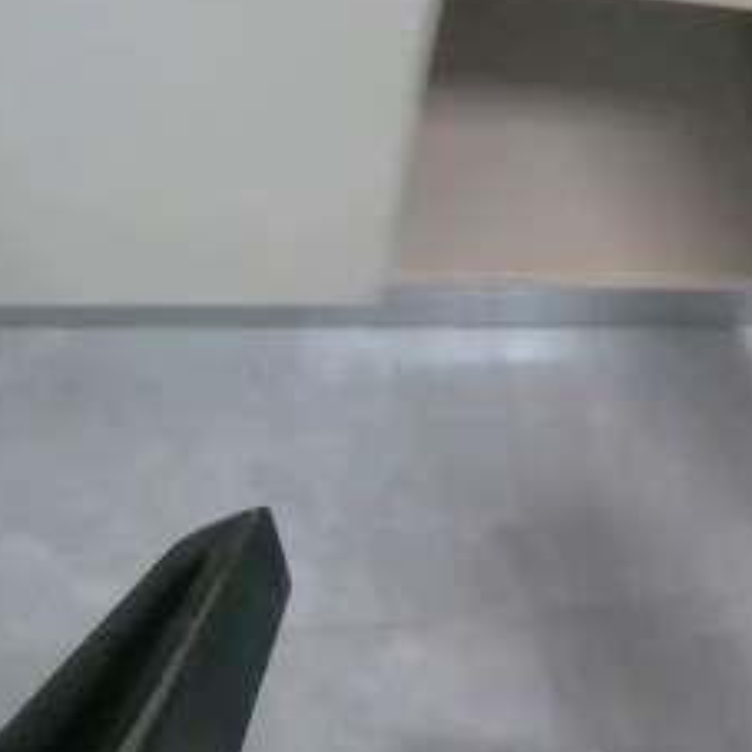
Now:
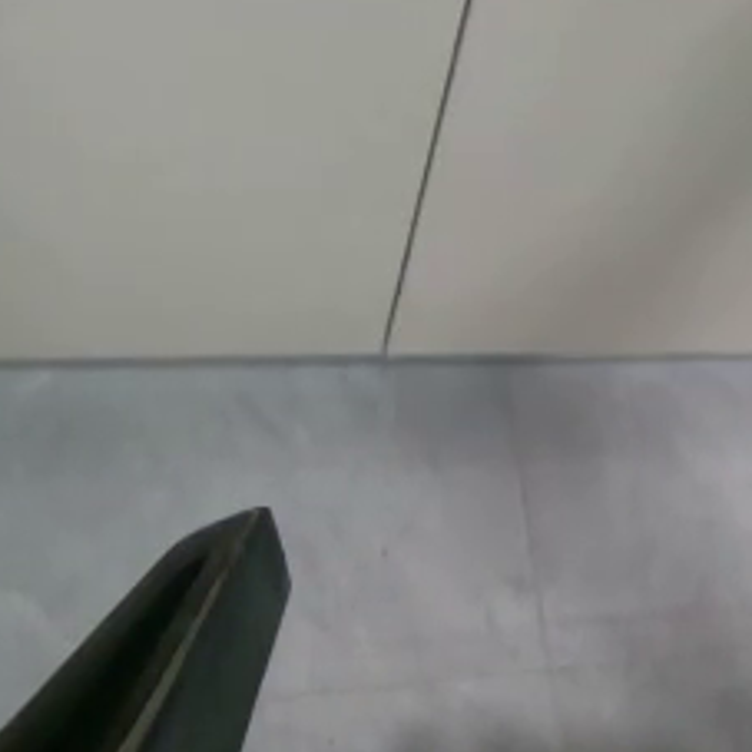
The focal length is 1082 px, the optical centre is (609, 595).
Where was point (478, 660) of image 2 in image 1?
[471, 604]
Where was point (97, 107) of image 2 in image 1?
[111, 42]
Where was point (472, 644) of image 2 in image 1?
[465, 588]
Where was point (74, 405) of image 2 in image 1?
[83, 361]
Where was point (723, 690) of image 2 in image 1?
[709, 635]
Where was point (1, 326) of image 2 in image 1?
[17, 270]
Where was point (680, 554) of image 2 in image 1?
[666, 506]
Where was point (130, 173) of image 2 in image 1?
[140, 111]
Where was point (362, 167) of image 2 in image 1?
[356, 107]
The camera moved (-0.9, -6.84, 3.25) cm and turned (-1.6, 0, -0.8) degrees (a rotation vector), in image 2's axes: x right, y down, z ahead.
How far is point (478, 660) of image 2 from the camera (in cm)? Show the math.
In image 1: (471, 604)
Lens distortion: small
With the camera's turn undone = (471, 604) rotated by (1.6, 0, 0.8) degrees = (471, 572)
Shift in y = 572 - 660 = -88 px
Pixels from centre = 572 - 595 = -23 px
Depth = (focal length · move down - pixels from centre · move ahead) / shift = (1082 · (-6.84) - (-23) · 3.25) / (-88) = (-7400.88 - (-74.75)) / (-88) = -7326.13 / (-88) = 83.3 cm
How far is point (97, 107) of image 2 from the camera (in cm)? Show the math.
In image 1: (111, 42)
Lens distortion: too large to triangulate
Depth ≈ 48.4 cm
